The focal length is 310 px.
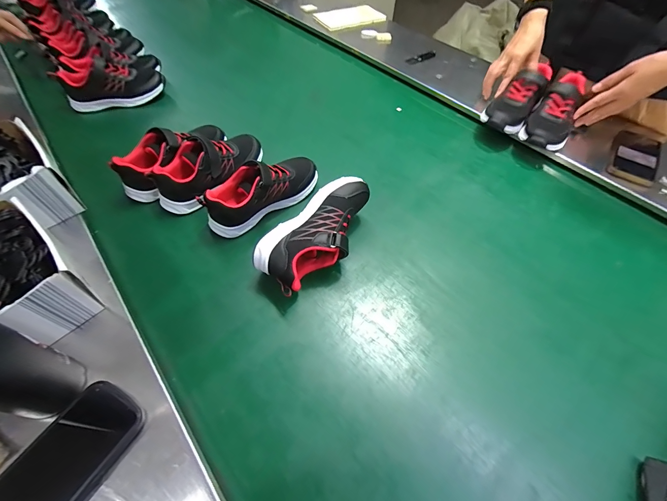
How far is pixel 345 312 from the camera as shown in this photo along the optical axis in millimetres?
441

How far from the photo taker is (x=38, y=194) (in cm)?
45.7

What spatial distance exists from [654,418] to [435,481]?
276 millimetres

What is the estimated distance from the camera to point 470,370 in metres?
0.392

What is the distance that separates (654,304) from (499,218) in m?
0.240

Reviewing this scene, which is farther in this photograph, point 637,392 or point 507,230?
point 507,230

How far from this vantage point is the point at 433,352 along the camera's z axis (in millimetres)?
407

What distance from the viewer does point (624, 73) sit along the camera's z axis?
55.6 cm

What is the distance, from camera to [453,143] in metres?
0.669

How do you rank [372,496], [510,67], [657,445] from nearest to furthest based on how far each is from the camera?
[372,496] < [657,445] < [510,67]

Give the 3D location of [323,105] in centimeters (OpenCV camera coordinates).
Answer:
(-2.5, -34.8, 74.5)

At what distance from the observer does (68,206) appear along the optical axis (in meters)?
0.503

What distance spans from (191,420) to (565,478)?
0.417 metres

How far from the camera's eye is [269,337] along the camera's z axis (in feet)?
1.376

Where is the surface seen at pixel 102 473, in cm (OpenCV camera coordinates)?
(-22.9, 22.2, 30.7)

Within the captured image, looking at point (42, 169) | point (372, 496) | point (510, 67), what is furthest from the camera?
point (510, 67)

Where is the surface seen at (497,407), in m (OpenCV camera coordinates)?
(0.194, 0.186, 0.366)

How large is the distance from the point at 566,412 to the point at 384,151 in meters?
0.523

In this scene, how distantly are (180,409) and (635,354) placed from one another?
22.75 inches

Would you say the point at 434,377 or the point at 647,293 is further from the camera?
the point at 647,293

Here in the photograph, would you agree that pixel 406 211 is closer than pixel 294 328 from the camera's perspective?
No

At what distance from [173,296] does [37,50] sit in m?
0.823

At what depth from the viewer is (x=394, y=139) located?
26.54 inches
